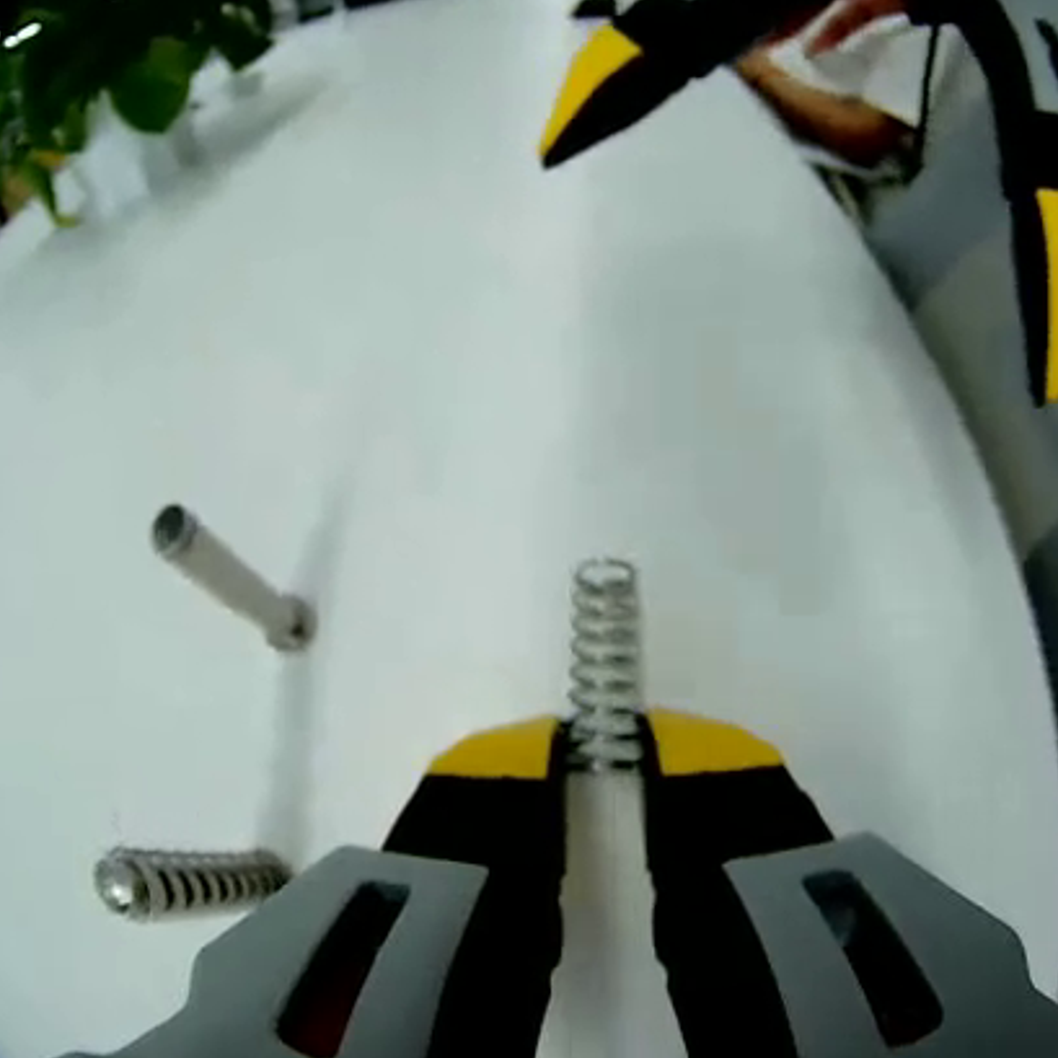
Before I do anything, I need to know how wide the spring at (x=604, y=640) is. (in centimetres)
About 1.6 centimetres across.
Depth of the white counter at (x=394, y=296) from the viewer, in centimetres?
I'd estimate 21.3 centimetres.
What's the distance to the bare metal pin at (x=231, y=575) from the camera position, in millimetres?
Somewhere near 101 millimetres.
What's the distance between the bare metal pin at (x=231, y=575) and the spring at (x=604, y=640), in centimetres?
Roughly 8.7 centimetres.
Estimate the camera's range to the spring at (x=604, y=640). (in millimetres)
The camera is 124 millimetres from the spring at (x=604, y=640).
